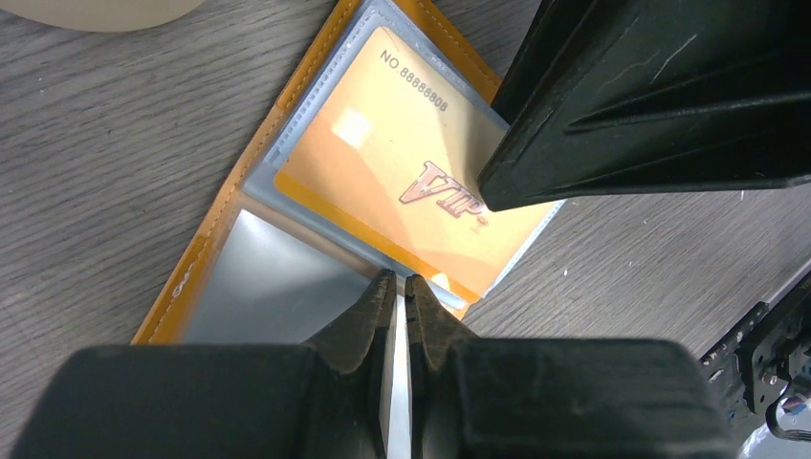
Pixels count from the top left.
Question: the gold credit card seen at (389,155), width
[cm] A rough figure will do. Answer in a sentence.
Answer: My estimate is 6 centimetres.

